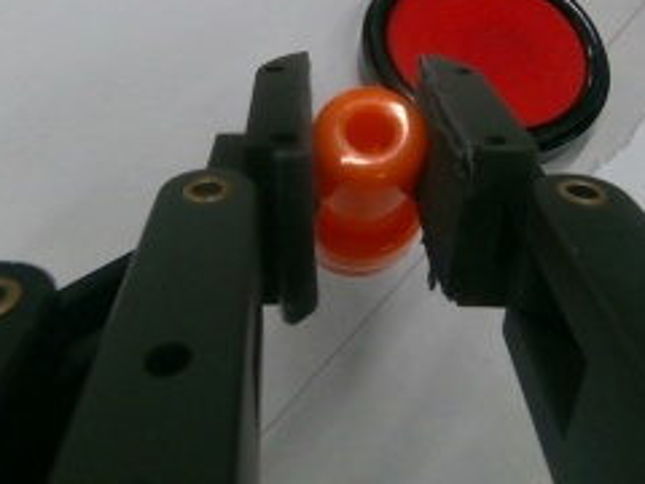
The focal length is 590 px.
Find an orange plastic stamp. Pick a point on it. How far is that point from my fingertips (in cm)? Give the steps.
Where the fingertips would meet: pixel (348, 136), depth ≈ 10.8 cm
Orange plastic stamp: pixel (366, 125), depth ≈ 10.3 cm
Forward = object depth − fingertip depth = 10.3 − 10.8 = -0.5 cm
Right of the fingertips ≈ 0.3 cm
Down from the fingertips ≈ -0.2 cm
Distance = √(forward² + right² + down²) = √((-0.5)² + 0.3² + (-0.2)²) = 0.6 cm
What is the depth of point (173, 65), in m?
0.163
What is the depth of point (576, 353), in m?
0.073
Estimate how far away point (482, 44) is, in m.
0.161
